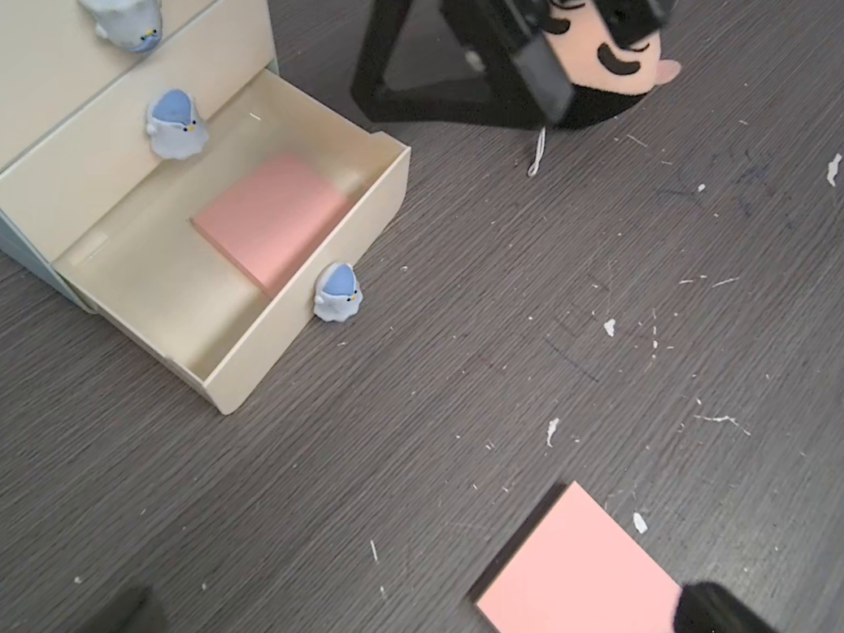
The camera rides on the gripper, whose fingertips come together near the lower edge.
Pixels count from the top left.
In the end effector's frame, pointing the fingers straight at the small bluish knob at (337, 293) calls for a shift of 0.039 m left and 0.038 m down.
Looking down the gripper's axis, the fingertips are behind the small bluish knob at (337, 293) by 0.204 m.
